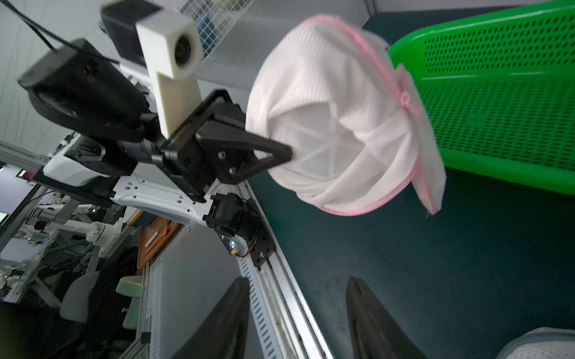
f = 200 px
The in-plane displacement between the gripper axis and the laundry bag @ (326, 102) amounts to 20 millimetres right and 67 millimetres up.
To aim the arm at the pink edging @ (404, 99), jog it 78 millimetres right and 68 millimetres up.
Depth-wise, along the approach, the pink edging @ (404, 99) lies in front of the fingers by 92 millimetres.
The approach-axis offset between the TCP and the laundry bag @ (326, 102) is 83 millimetres.
